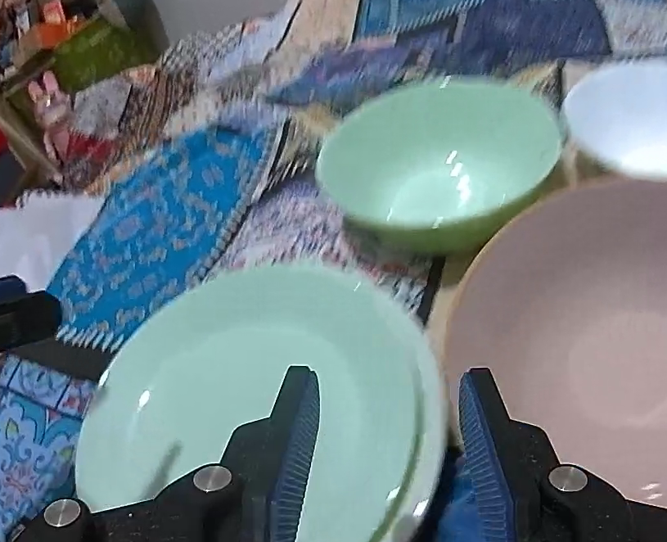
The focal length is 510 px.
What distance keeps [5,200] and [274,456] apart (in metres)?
1.242

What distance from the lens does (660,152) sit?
27.5 cm

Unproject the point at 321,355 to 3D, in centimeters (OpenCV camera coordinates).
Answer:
(-0.6, 4.2, 25.0)

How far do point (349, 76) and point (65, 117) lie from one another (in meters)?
0.837

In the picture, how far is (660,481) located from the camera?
0.153 metres

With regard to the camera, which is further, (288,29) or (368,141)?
(288,29)

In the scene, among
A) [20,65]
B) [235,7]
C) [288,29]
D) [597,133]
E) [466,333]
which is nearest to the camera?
[466,333]

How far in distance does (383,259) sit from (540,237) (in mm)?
104

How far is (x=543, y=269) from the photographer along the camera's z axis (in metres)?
0.210

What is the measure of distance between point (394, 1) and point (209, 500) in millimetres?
822

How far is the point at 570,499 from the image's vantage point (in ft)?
0.218

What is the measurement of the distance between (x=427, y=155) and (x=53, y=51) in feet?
4.996

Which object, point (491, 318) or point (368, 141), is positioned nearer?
point (491, 318)

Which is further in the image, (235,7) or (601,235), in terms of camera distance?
(235,7)

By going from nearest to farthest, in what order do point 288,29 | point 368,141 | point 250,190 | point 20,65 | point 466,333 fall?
1. point 466,333
2. point 368,141
3. point 250,190
4. point 288,29
5. point 20,65

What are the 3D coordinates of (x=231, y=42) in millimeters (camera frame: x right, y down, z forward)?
(-231, -493, 1008)

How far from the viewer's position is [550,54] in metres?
0.453

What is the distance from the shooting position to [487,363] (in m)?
0.192

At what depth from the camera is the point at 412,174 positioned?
34.1 cm

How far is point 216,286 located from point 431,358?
139 mm

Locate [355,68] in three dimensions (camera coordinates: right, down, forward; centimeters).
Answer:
(2.0, -21.5, 50.9)

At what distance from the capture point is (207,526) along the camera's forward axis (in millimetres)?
68

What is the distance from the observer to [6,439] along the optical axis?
0.319 m
